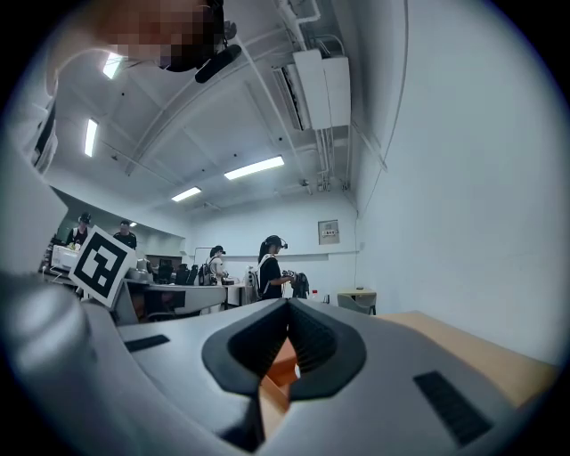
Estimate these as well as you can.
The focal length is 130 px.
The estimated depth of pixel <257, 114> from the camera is 1.79 m.
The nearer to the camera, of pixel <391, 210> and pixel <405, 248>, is pixel <405, 248>.
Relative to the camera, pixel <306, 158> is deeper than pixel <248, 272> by 1.18 m.
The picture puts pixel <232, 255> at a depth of 3.76 m.
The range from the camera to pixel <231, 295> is 3.48 m.
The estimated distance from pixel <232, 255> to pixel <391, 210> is 3.81 m.
